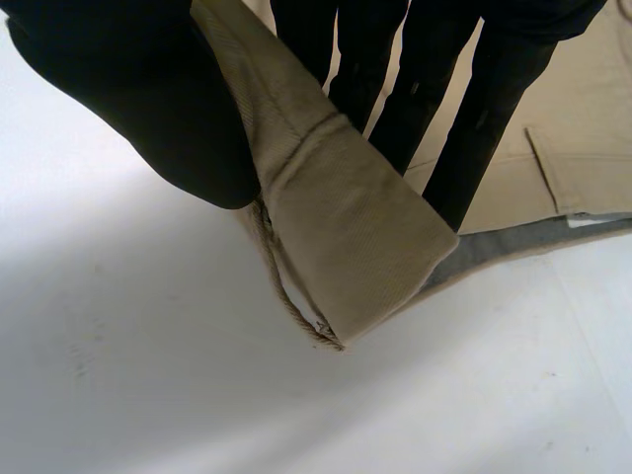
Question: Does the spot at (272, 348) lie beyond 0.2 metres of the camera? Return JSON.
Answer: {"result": false}

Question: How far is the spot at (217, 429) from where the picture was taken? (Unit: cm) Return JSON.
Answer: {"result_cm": 16}

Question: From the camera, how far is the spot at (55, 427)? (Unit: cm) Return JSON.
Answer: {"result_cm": 15}

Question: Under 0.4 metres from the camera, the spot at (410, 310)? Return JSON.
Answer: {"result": true}

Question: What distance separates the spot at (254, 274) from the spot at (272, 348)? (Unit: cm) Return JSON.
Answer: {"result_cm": 3}

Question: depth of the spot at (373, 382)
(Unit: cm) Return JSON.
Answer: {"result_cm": 17}

